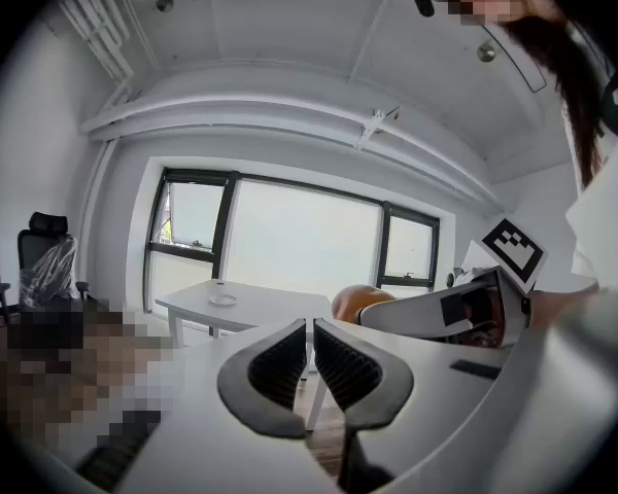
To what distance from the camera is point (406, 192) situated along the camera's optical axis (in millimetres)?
1404

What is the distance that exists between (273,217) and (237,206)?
1.315 feet

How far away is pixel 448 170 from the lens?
45.39 inches

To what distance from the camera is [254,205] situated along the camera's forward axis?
5.012 ft

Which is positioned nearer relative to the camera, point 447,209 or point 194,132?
point 194,132

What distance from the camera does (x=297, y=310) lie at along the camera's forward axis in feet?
2.68

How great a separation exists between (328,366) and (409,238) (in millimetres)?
2092

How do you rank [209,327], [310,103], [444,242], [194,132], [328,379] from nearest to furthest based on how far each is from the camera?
[328,379] → [310,103] → [194,132] → [209,327] → [444,242]

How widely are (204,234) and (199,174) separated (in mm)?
665

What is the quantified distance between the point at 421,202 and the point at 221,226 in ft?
6.90

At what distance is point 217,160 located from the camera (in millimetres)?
1198

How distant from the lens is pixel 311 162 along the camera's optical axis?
1.26 metres

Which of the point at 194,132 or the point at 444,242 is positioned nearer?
the point at 194,132

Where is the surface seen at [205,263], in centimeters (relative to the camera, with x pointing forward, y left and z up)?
(142.9, 106.1, -18.0)

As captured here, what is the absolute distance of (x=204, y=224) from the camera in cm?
155.5

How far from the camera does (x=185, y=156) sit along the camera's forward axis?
1112 mm

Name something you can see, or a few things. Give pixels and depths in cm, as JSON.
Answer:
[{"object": "potato", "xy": [359, 301], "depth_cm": 14.2}, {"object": "plate", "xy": [224, 298], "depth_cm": 76.7}]

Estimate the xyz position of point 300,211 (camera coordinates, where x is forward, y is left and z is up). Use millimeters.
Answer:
(1592, 92, 371)
